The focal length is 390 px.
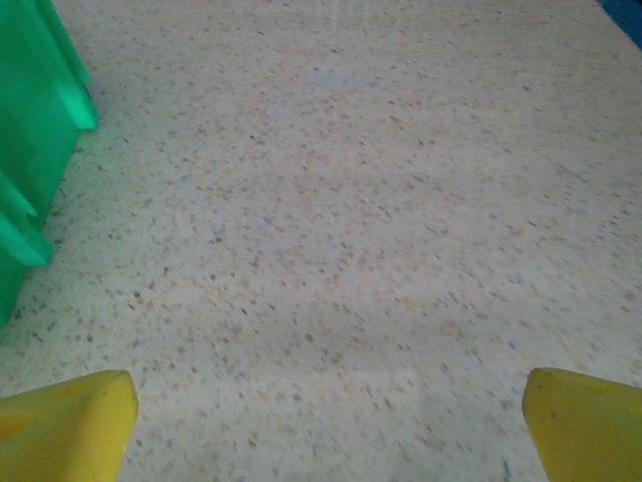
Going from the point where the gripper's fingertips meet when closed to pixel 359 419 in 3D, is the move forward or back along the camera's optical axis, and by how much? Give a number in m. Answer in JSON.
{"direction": "forward", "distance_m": 0.055}

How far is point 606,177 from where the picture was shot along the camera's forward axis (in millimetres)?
226

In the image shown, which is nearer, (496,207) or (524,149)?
(496,207)

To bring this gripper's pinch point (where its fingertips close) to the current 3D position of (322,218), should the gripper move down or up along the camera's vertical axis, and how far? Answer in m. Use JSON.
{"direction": "up", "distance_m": 0.048}

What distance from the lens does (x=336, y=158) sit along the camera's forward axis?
0.223 meters

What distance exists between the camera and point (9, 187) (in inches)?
5.72

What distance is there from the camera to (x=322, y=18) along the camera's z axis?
307mm

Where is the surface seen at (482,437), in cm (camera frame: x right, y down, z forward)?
(6.0, 7.3, 14.7)

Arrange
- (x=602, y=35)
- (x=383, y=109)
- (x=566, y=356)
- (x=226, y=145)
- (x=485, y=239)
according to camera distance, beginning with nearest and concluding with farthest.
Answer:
(x=566, y=356), (x=485, y=239), (x=226, y=145), (x=383, y=109), (x=602, y=35)

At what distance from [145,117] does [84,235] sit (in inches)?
3.38

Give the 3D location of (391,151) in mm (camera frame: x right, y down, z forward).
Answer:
(40, -55, 229)

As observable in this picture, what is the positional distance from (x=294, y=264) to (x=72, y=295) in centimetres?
9.8

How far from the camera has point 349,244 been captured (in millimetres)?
191

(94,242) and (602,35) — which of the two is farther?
(602,35)

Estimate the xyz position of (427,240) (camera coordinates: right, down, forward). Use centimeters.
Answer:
(5.2, -0.2, 19.5)

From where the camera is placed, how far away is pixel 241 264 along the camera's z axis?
0.182 meters

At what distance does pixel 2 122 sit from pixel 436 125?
0.718ft

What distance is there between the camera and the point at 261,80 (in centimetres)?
25.9

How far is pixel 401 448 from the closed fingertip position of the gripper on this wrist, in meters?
0.070

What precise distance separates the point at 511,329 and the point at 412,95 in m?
0.163

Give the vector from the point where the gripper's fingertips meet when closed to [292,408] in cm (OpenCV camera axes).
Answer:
(-1.3, 2.8, 5.6)

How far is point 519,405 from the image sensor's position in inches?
6.07

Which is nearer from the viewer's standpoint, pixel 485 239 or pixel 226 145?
pixel 485 239

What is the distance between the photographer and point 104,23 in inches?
11.31

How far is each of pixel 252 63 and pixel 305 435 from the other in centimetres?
23.5

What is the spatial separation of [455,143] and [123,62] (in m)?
0.225

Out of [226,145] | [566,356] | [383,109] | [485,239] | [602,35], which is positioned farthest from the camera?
[602,35]
